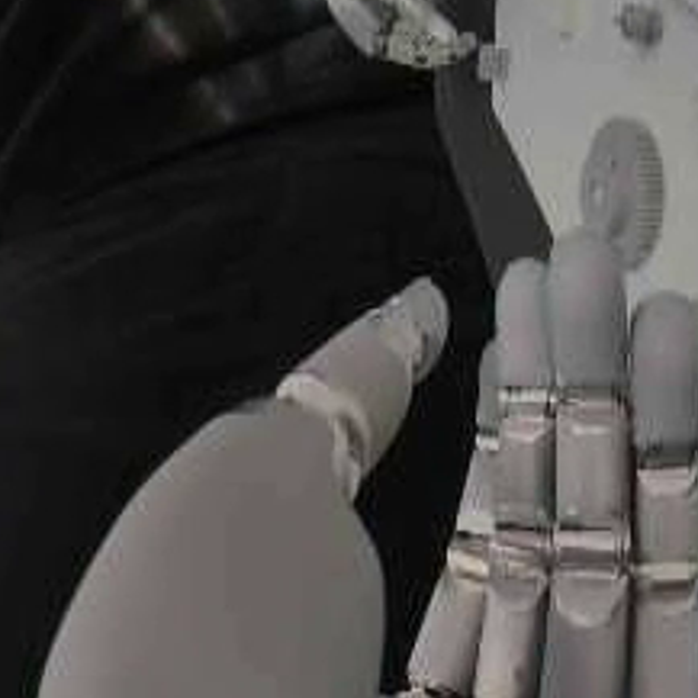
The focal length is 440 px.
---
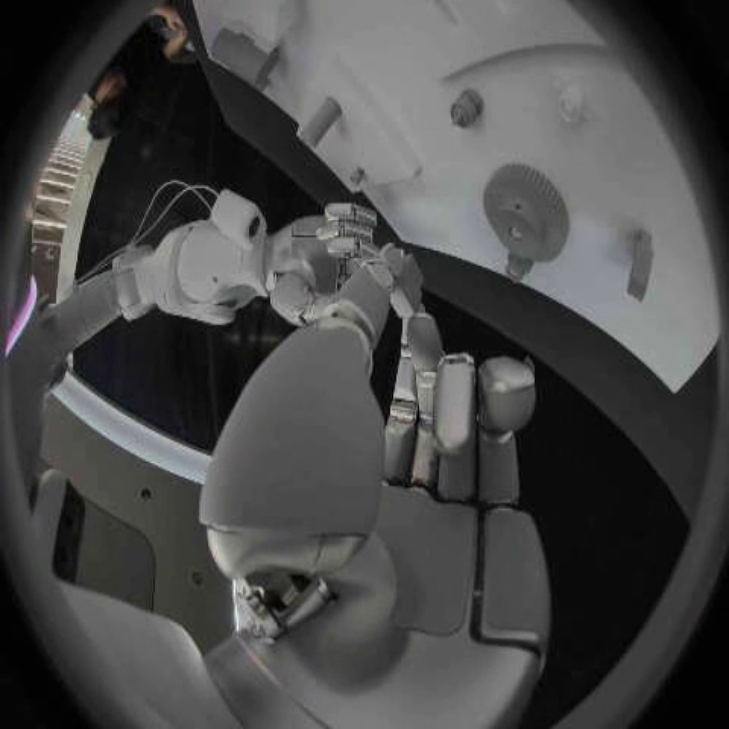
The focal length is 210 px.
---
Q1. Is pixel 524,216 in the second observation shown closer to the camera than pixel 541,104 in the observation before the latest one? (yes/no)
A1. yes

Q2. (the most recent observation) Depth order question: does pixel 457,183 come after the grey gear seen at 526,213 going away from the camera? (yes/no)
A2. yes

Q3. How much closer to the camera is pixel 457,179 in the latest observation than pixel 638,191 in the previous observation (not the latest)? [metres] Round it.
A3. 0.05

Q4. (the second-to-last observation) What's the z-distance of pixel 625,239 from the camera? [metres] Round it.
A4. 0.19

